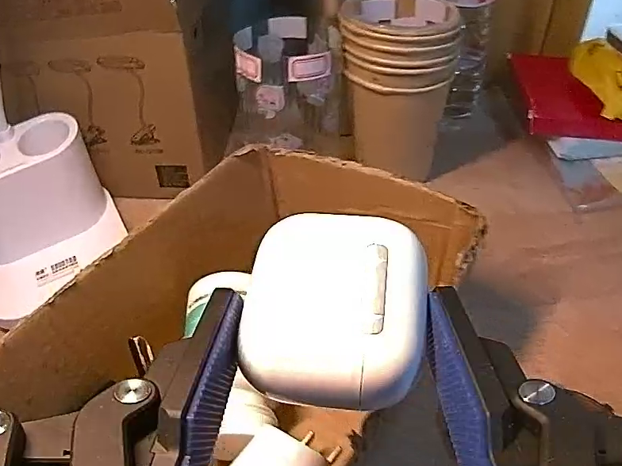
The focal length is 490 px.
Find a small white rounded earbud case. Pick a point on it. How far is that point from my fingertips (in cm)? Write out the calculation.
Where the fingertips would meet: pixel (337, 304), depth ≈ 12.9 cm
Small white rounded earbud case: pixel (332, 325), depth ≈ 10.3 cm
Forward = object depth - fingertip depth = 10.3 - 12.9 = -2.6 cm
Right of the fingertips ≈ -0.1 cm
Down from the fingertips ≈ -0.3 cm
Total distance = √(forward² + right² + down²) = √((-2.6)² + (-0.1)² + (-0.3)²) = 2.6 cm
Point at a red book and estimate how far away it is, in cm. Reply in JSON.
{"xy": [562, 107], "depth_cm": 34.0}
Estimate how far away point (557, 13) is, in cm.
38.9
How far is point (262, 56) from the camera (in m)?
0.258
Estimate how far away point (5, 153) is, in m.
0.238
